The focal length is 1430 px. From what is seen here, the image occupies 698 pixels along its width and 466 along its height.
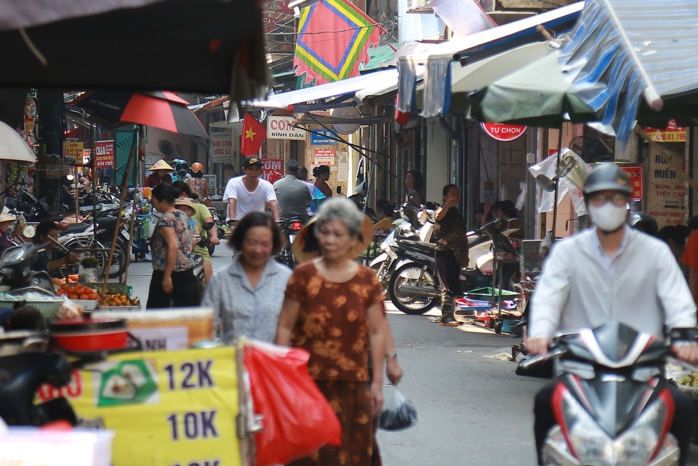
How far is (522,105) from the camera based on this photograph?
40.3 feet

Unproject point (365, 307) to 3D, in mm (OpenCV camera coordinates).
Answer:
(79, 365, 7078)

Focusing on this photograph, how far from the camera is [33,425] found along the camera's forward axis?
4.90 m

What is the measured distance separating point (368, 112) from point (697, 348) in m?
29.0

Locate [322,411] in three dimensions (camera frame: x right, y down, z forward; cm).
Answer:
(-11, 73, 593)

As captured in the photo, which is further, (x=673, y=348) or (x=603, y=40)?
(x=603, y=40)

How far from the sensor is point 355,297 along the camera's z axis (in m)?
7.06

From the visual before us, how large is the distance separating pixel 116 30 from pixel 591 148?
1274cm

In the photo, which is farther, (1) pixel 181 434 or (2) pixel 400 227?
(2) pixel 400 227

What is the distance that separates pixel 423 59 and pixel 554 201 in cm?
249

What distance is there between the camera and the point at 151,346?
5.72m

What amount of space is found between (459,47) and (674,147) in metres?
4.27

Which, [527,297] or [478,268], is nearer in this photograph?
[527,297]

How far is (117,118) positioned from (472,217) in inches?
433

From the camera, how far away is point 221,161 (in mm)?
54310

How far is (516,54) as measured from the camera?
14.9 metres

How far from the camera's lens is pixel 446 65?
1466 centimetres

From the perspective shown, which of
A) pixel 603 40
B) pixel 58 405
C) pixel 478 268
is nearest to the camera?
pixel 58 405

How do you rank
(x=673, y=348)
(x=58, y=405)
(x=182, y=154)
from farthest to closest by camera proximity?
(x=182, y=154)
(x=673, y=348)
(x=58, y=405)

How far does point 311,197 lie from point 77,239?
4.17m

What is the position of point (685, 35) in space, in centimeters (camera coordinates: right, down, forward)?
(206, -121, 877)

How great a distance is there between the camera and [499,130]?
19.8 metres

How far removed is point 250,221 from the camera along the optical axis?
7.39m
